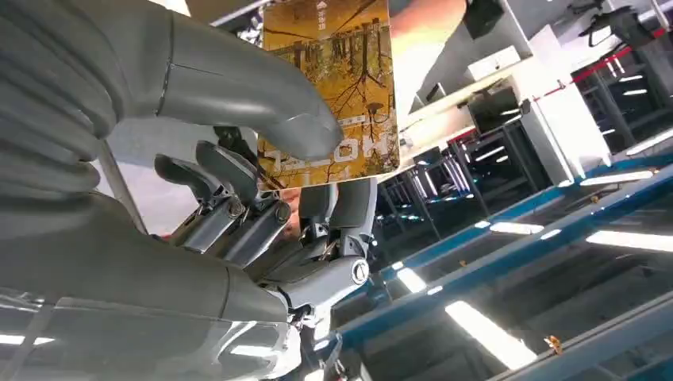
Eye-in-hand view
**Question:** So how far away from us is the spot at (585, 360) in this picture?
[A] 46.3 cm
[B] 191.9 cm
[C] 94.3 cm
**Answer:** B

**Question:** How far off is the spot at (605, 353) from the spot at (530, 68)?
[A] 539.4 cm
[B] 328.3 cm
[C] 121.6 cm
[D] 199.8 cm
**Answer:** D

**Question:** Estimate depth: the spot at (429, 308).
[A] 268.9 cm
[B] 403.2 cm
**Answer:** B

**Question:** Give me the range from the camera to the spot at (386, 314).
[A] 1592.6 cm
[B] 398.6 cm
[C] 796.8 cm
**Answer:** B

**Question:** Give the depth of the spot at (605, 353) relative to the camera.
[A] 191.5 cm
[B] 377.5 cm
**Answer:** A

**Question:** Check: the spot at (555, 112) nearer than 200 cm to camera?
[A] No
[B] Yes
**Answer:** A

